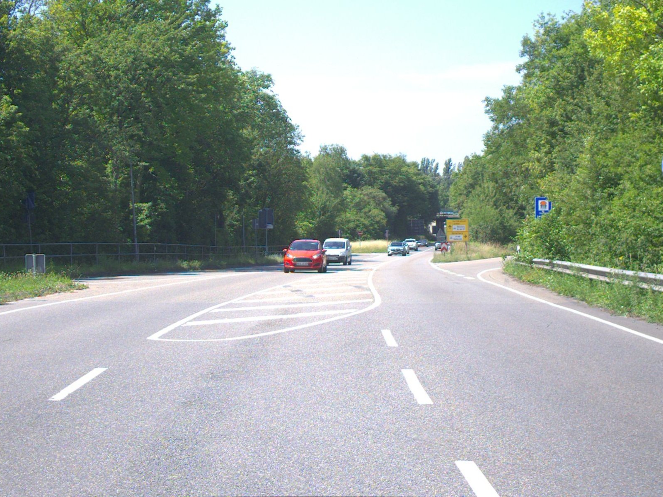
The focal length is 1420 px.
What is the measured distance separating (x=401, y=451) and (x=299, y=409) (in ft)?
7.23

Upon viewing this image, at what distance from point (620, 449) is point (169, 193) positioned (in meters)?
66.7

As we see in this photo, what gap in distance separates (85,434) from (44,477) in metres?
1.78

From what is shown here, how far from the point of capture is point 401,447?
31.9 ft

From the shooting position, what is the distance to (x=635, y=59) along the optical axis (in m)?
37.9

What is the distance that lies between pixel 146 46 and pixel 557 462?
57.5 metres

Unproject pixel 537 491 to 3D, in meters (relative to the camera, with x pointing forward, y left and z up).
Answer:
(8.15, -1.18, -1.38)

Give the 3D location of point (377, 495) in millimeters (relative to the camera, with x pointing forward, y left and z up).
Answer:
(7973, -260, -1379)

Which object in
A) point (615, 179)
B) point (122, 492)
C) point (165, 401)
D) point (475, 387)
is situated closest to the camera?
point (122, 492)

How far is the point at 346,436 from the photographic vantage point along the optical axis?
397 inches

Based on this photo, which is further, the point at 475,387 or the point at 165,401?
the point at 475,387

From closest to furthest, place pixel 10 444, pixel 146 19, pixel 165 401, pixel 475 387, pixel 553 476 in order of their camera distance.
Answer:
1. pixel 553 476
2. pixel 10 444
3. pixel 165 401
4. pixel 475 387
5. pixel 146 19

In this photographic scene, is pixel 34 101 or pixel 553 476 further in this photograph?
pixel 34 101

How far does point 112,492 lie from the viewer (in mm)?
7975

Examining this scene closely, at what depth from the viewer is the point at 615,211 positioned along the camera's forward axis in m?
39.4

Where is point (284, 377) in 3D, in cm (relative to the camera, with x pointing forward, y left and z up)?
(1418, 47, -128)

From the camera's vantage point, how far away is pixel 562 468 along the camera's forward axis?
350 inches

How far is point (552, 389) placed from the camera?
13297 mm

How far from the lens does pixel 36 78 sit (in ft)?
192

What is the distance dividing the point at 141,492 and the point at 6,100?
4899 centimetres

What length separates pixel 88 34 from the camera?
229 feet

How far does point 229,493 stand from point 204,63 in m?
63.3

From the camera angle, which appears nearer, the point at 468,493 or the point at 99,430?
the point at 468,493
